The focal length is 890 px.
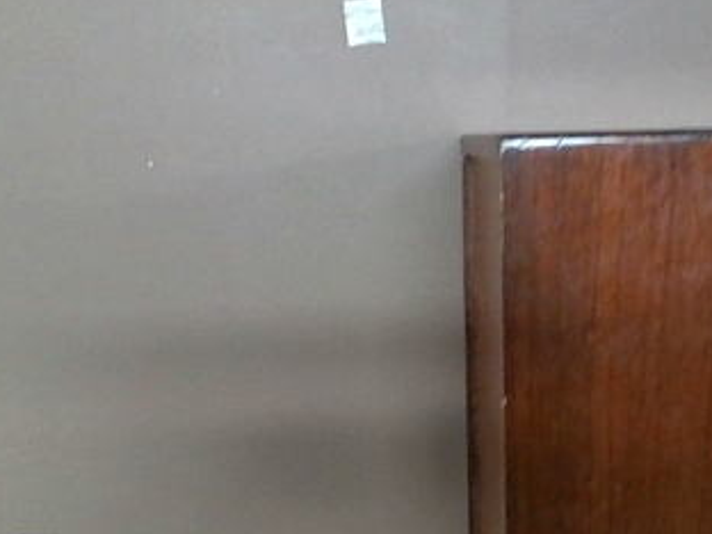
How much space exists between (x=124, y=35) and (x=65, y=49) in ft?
0.13

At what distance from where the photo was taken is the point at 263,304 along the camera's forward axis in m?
0.59

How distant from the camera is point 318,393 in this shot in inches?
23.41

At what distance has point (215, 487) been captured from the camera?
605 mm

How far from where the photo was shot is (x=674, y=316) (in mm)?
371

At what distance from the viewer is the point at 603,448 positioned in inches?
14.96

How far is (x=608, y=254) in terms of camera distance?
1.207 feet

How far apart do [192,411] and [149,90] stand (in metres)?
0.21

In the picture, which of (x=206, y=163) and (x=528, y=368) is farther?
(x=206, y=163)

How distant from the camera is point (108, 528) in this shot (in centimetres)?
61.2

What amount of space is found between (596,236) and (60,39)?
0.38 metres

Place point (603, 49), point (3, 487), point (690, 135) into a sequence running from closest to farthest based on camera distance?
point (690, 135), point (603, 49), point (3, 487)

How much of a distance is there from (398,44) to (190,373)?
0.839 feet

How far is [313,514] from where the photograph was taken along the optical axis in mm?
606

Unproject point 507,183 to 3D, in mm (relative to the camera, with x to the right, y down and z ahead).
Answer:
(63, -35, 366)

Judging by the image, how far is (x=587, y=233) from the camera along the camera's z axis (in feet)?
1.20

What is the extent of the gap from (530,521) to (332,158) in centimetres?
27.7

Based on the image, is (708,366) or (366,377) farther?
(366,377)

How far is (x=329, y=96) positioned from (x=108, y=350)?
22.3 centimetres

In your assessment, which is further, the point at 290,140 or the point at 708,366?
the point at 290,140

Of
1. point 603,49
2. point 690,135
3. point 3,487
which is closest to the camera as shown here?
point 690,135

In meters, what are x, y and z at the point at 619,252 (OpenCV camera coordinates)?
(0.110, -0.006, 0.368)

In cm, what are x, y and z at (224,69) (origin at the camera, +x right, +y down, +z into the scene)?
(-8.4, -12.7, 56.8)
